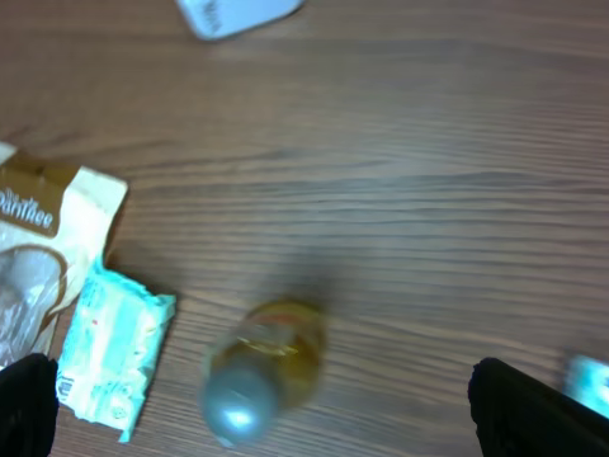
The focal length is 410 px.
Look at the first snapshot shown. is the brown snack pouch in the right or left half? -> left
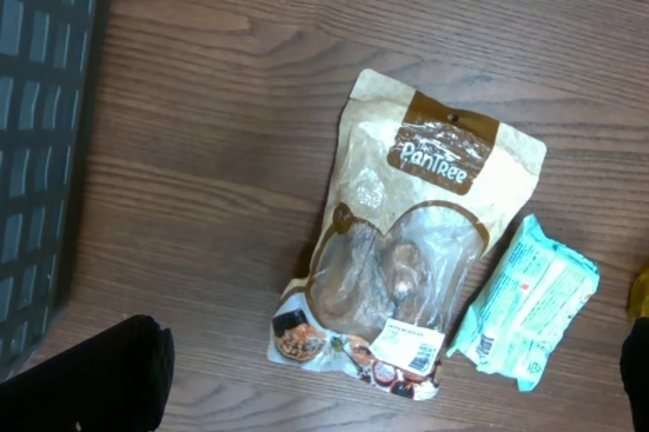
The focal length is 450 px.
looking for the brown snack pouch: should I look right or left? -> right
